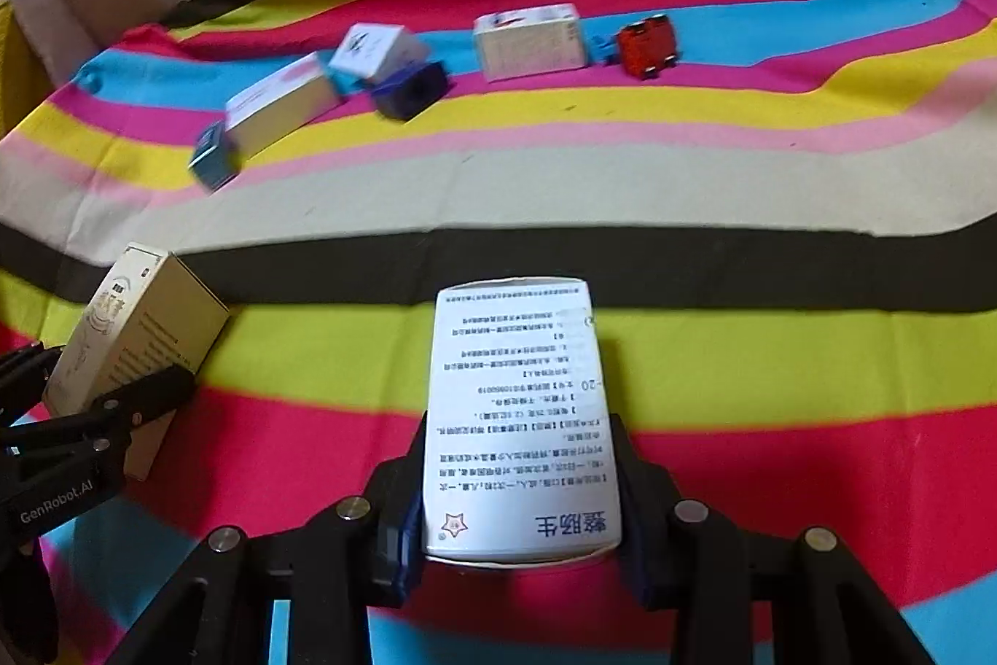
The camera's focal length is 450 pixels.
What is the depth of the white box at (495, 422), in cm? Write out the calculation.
True size ≈ 3.7 cm
Edges: (425, 422), (609, 422)
Size in pixels = 609 - 425 = 184 px
Distance from the camera = focal length × true size / size in pixels = 450 × 3.7 / 184 = 9.0 cm
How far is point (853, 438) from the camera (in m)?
0.110
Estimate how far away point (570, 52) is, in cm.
26.7
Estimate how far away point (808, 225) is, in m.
0.164
